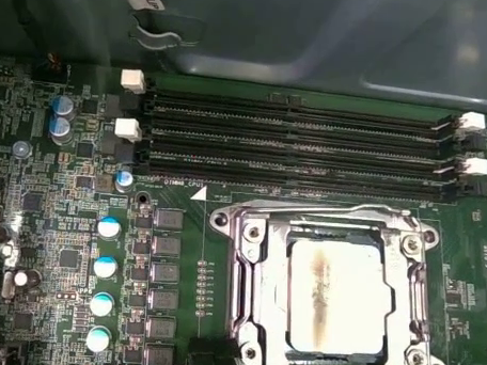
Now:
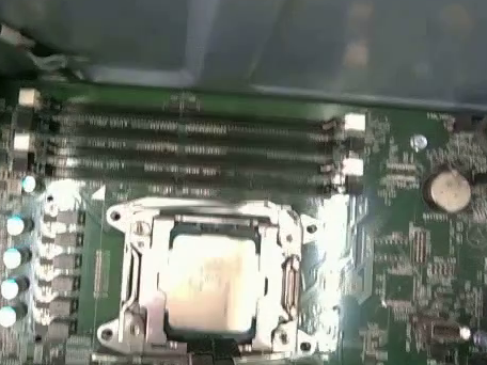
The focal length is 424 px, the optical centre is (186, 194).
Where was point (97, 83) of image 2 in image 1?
[194, 74]
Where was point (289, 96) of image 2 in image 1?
[396, 96]
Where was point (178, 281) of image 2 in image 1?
[299, 294]
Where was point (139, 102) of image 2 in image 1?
[241, 96]
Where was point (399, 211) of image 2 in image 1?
out of view
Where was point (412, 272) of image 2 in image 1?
out of view
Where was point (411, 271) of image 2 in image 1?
out of view
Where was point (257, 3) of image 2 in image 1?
out of view
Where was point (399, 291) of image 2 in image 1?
out of view
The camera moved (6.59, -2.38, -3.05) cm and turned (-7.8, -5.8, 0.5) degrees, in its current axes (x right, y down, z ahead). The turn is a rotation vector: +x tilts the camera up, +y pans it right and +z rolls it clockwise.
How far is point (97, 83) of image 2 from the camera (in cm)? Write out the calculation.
Same point in image 1: (194, 74)
Lens distortion: small
Corrected for the turn = (194, 74) rotated by (7.8, 5.8, -0.5) degrees = (237, 7)
Shift in x = 237 − 97 = 140 px
Pixels from centre = 237 − 186 = 51 px
Depth = (focal length × move right − pixels from centre × move ahead) / shift = (424 × 6.59 − 51 × (-3.05)) / 140 = (2794.16 − (-155.55)) / 140 = 2949.71 / 140 = 21.1 cm
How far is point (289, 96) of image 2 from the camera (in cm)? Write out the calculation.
Same point in image 1: (396, 96)
Lens distortion: small
Corrected for the turn = (396, 96) rotated by (7.8, 5.8, -0.5) degrees = (462, 22)
Shift in x = 462 − 289 = 173 px
Pixels from centre = 462 − 186 = 276 px
Depth = (focal length × move right − pixels from centre × move ahead) / shift = (424 × 6.59 − 276 × (-3.05)) / 173 = (2794.16 − (-841.8)) / 173 = 3635.96 / 173 = 21.0 cm
